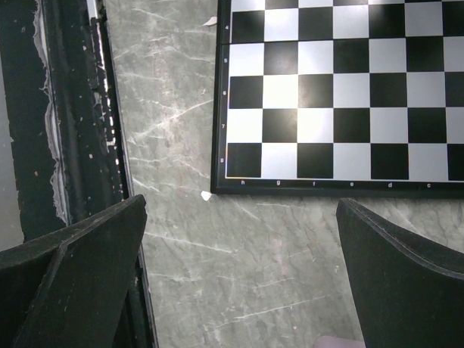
Input: Along the approach axis only, how far from the fingertips to the board @ 378,97? Measure in meters. A rough figure will do. Digits only.
Output: 0.15
Input: In the left-right direction, how far is the board @ 378,97 from the fingers? Measure in meters. A rough figure will do. Digits only. Count right as positive.
Output: 0.12
